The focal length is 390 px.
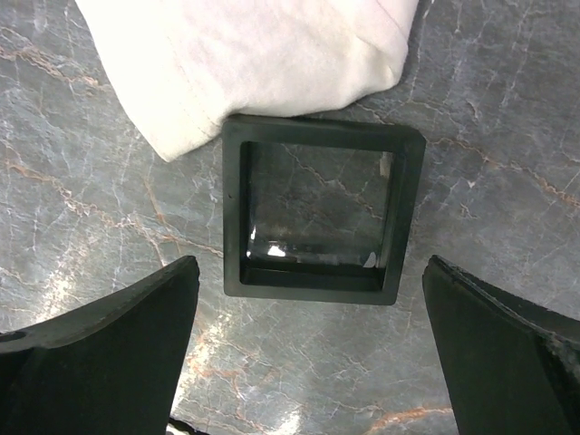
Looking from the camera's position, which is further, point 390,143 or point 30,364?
point 390,143

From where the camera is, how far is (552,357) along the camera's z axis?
6.6 centimetres

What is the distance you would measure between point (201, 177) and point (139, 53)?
5.0 centimetres

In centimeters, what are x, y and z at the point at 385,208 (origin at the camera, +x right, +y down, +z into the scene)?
(3.9, -0.4, 15.8)

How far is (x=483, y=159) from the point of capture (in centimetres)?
14.9

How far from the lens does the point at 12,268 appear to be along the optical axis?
7.50 inches

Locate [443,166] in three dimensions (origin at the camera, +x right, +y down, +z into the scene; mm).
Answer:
(61, -20, 152)

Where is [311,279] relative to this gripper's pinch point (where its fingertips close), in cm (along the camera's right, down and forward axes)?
(0.1, 0.9, 1.4)

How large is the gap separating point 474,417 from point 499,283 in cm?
8.7

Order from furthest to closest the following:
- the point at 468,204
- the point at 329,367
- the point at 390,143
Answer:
the point at 329,367
the point at 468,204
the point at 390,143

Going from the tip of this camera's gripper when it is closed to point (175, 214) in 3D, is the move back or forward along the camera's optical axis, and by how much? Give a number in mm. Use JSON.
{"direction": "forward", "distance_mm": 22}

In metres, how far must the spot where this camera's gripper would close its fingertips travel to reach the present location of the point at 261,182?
0.039

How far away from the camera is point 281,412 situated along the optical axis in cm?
21.1

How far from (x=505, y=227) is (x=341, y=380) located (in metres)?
0.110

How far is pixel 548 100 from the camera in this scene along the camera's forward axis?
0.139 metres

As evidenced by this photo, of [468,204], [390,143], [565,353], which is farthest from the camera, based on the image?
[468,204]

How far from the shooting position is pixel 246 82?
0.136m

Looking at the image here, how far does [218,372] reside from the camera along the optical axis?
0.204 metres

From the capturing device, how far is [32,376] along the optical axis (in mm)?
64

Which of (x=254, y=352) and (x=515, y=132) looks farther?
(x=254, y=352)

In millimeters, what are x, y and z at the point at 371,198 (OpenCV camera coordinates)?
(34, -8, 160)

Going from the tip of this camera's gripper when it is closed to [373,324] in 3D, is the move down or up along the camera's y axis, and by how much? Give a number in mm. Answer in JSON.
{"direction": "down", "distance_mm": 34}

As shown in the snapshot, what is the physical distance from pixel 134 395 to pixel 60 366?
33 mm

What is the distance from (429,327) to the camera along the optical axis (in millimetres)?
182

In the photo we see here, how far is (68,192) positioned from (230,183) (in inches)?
3.07

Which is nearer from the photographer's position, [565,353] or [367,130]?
[565,353]
